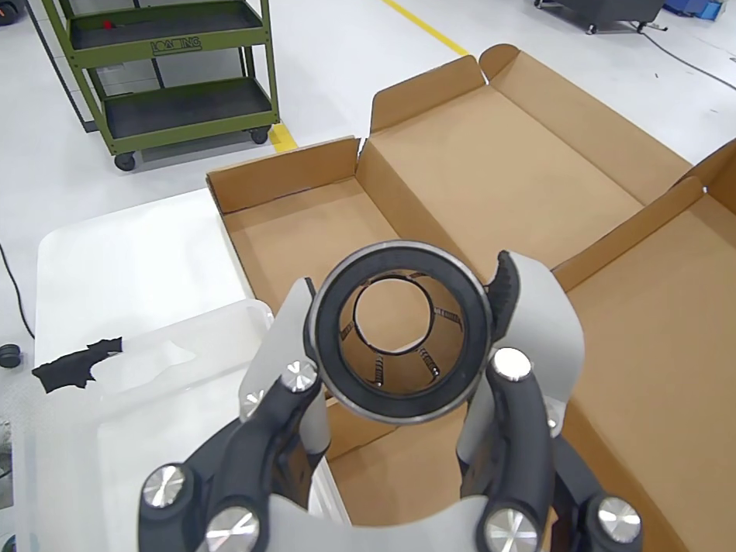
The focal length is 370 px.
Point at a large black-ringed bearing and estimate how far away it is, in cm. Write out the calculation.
Position in the image: (374, 261)
Endpoints: (376, 420), (421, 243)
Span in the image = √((421 - 376)² + (420 - 243)²) = 183 px
Real span ≈ 5.1 cm
Distance from the camera = focal length · real span / span in the image = 370 · 5.1 / 183 = 10.3 cm
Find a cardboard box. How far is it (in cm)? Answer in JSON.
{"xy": [733, 400], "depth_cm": 25.6}
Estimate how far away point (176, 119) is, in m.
1.406
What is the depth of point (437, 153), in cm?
48.0
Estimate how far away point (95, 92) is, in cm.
127.7
